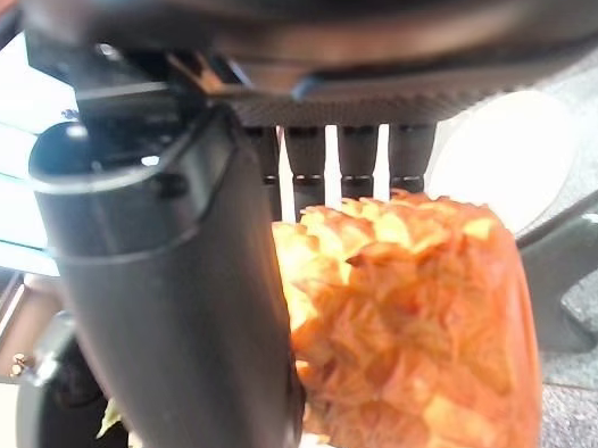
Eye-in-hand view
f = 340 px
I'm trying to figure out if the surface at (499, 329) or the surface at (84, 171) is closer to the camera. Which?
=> the surface at (84, 171)
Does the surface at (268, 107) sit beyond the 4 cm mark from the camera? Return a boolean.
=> true
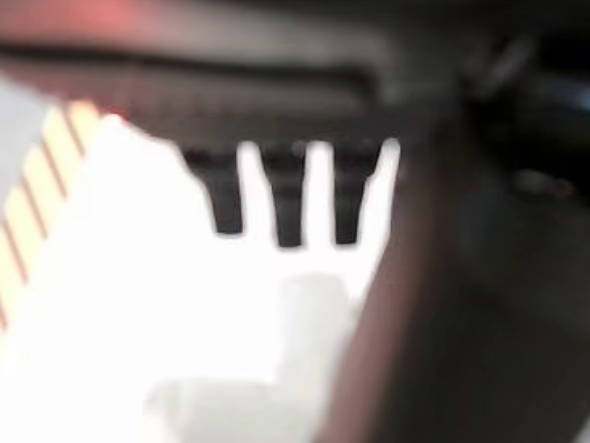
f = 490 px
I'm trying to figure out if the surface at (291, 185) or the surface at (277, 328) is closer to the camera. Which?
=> the surface at (291, 185)
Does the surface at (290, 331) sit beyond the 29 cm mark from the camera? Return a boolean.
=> true
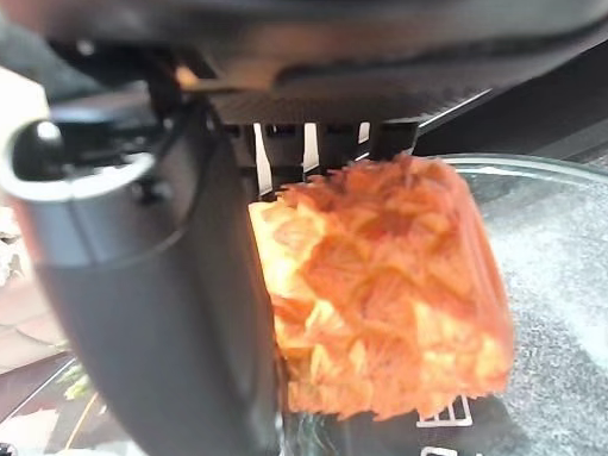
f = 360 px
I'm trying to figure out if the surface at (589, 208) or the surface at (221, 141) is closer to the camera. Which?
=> the surface at (221, 141)
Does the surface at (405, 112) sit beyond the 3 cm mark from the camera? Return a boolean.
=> true
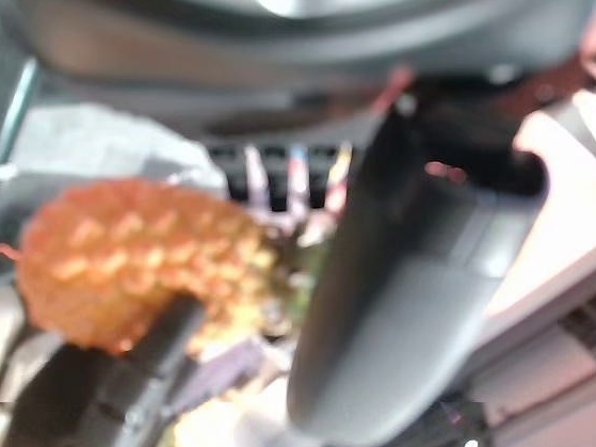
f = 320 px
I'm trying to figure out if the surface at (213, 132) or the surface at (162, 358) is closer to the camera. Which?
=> the surface at (213, 132)
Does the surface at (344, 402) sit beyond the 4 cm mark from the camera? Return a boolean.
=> true
